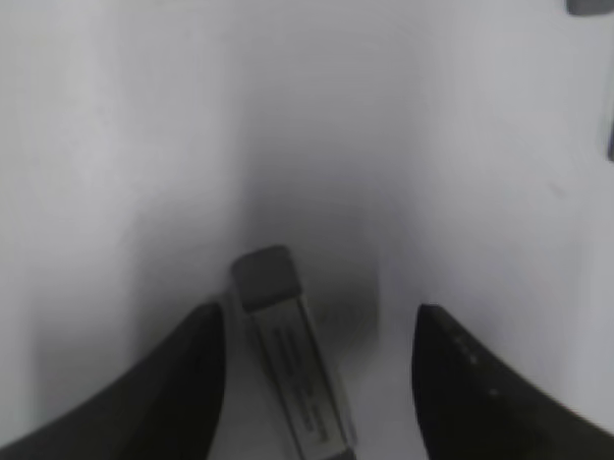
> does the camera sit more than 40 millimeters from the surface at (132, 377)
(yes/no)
Yes.
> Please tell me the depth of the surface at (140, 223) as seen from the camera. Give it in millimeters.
120
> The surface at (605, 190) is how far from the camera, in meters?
0.140
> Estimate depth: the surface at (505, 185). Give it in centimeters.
13.4
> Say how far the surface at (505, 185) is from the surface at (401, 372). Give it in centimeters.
5.9
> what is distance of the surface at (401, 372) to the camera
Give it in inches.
5.6
